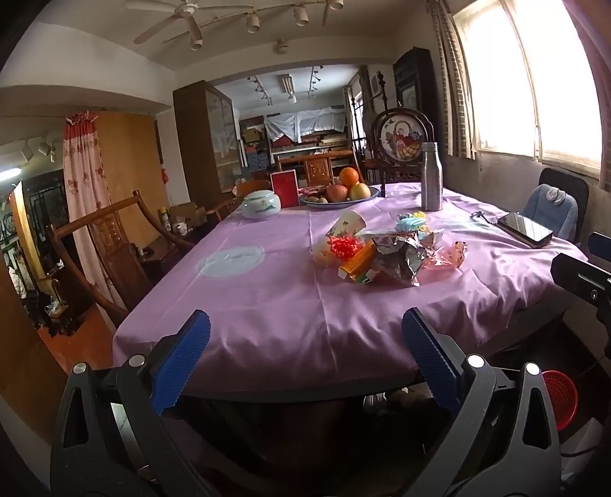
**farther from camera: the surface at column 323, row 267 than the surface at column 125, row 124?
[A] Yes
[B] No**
B

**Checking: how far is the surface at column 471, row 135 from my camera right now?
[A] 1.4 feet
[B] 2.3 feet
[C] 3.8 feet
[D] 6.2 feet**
C

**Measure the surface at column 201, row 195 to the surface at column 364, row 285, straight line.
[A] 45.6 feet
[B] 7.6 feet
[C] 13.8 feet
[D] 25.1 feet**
B

